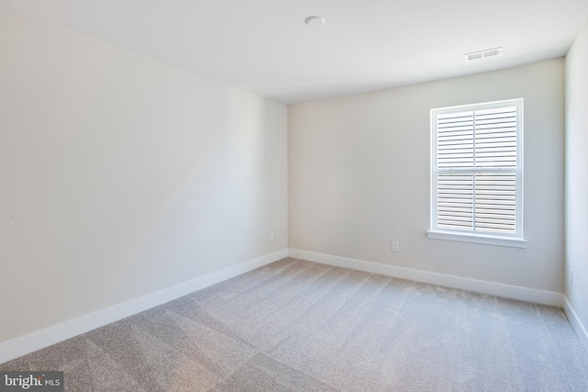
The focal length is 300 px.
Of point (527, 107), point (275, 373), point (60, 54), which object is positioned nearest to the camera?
point (275, 373)

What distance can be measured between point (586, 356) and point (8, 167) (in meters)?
4.21

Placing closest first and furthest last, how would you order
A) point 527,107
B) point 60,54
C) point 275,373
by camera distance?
1. point 275,373
2. point 60,54
3. point 527,107

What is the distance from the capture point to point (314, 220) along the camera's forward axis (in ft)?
14.6

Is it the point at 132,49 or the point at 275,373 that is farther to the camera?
the point at 132,49

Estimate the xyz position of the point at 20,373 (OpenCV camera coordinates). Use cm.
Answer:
(-176, 114, 191)

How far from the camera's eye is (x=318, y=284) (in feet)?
11.5

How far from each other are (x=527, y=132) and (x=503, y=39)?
104cm

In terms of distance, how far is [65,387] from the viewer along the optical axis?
176 cm

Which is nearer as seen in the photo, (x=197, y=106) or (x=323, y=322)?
(x=323, y=322)

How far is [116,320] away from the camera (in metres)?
2.58

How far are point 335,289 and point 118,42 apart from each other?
3.16 m

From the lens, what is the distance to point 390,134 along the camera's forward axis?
148 inches

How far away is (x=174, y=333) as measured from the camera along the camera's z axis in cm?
238

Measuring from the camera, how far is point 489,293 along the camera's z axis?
10.4ft

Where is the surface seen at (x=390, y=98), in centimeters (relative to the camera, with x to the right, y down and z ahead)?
(122, -123, 372)

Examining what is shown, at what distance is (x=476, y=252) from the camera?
3.26 m

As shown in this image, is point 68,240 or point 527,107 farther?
point 527,107

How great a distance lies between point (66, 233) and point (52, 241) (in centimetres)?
10

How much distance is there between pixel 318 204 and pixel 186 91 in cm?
233

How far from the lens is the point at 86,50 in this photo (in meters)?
2.39

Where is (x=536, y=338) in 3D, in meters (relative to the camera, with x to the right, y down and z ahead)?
(1.89, 1.11, 2.31)

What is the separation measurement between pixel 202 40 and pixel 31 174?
5.37 ft
